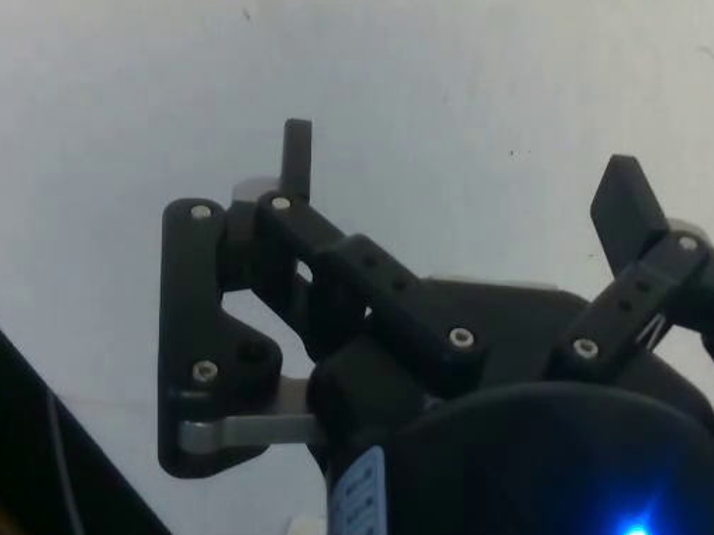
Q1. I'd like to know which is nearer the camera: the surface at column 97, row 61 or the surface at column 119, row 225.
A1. surface at column 97, row 61

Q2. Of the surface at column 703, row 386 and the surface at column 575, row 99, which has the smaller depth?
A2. surface at column 575, row 99

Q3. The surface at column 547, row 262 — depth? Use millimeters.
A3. 602

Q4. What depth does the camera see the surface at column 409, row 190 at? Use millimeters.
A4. 565

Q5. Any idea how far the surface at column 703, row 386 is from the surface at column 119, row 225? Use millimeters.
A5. 468

